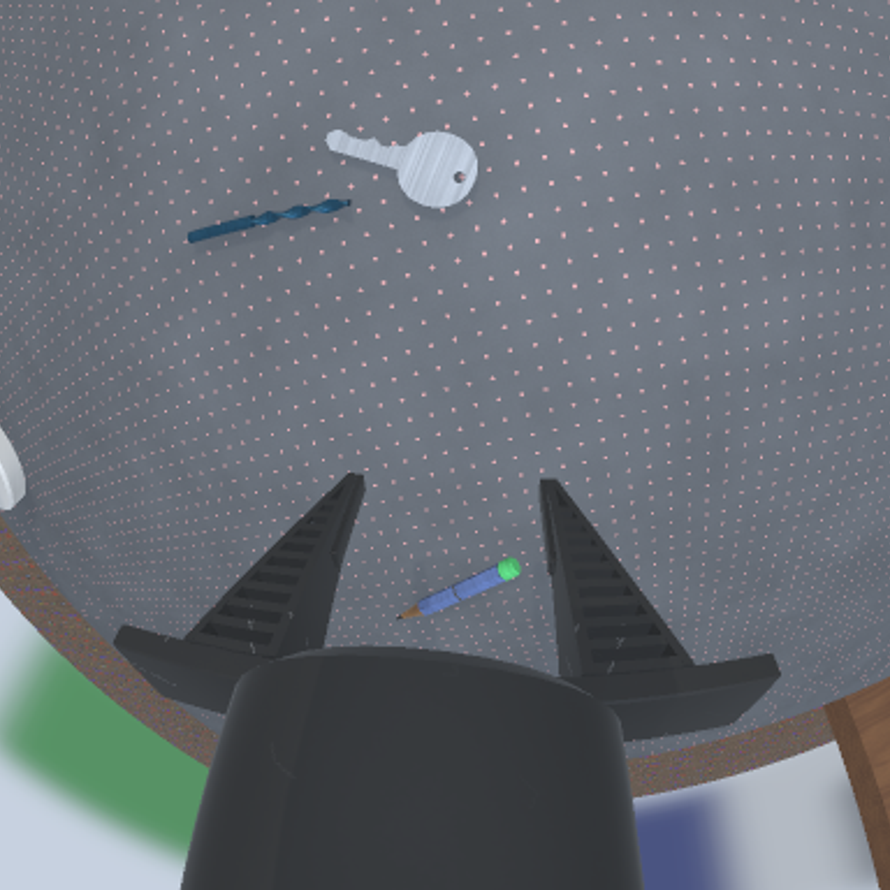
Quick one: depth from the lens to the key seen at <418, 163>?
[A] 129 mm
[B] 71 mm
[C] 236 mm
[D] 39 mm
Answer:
A
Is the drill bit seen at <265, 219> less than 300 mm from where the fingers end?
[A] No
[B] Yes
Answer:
B
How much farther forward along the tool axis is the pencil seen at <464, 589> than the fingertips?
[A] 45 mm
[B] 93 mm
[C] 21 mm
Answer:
A
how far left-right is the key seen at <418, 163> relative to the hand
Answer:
12 mm left
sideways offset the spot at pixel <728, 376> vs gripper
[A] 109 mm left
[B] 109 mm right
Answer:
B
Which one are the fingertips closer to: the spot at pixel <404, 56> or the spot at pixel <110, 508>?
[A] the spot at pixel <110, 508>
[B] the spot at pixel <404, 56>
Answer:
B
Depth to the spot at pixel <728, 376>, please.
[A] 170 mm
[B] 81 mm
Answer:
A
